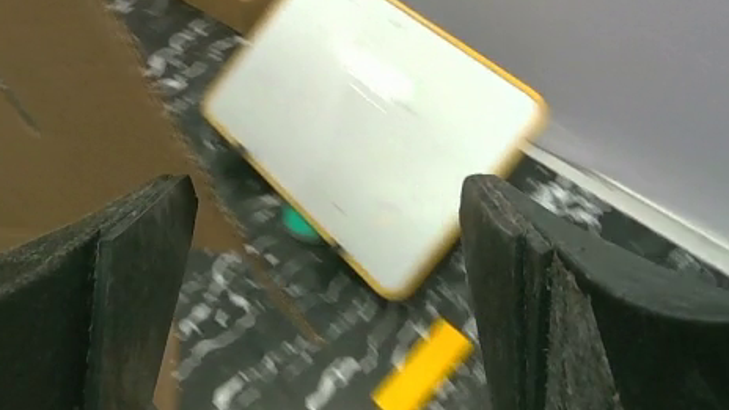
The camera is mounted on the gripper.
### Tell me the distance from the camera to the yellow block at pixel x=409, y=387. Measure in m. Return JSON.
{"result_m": 0.474}

